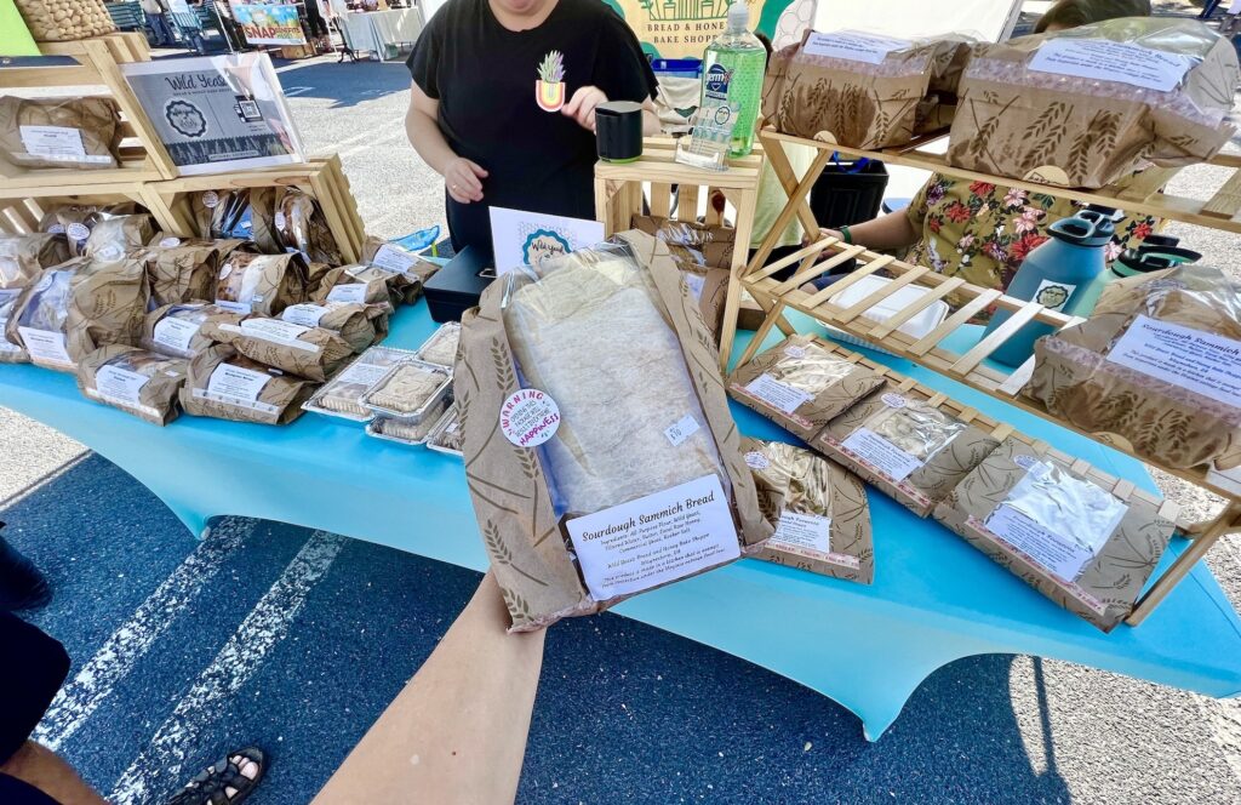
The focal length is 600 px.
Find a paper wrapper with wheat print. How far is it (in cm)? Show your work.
Pixel: (592, 422)
Opposite edges: (584, 612), (607, 247)
Size in the image = sqrt((607 - 584)^2 + (612 - 247)^2) = 366 px
Physical size: about 32.2 cm
Distance from the camera = focal length * physical size / size in the image = 600 * 32.2 / 366 = 52.8 cm
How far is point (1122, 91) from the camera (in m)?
0.473
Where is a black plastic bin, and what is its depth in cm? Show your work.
Pixel: (848, 193)
Opposite edges: (815, 213), (886, 170)
Size in the image = sqrt((886 - 815)^2 + (213 - 170)^2) = 83 px
Physical size: about 20.6 cm
Distance from the camera = focal length * physical size / size in the image = 600 * 20.6 / 83 = 148.9 cm
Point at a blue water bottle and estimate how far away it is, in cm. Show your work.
Pixel: (1054, 278)
Opposite edges: (998, 360), (1102, 210)
Size in the image = sqrt((1102 - 998)^2 + (360 - 210)^2) = 183 px
Physical size: about 21.4 cm
Distance from the camera = focal length * physical size / size in the image = 600 * 21.4 / 183 = 70.2 cm
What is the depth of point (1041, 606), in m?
0.607
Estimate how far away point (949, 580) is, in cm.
63.2
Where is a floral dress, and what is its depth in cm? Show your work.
Pixel: (993, 229)
Opposite edges: (914, 227), (1154, 229)
Size in the image = sqrt((1154 - 914)^2 + (229 - 227)^2) = 240 px
Physical size: about 46.7 cm
Distance from the camera = focal length * physical size / size in the image = 600 * 46.7 / 240 = 116.8 cm
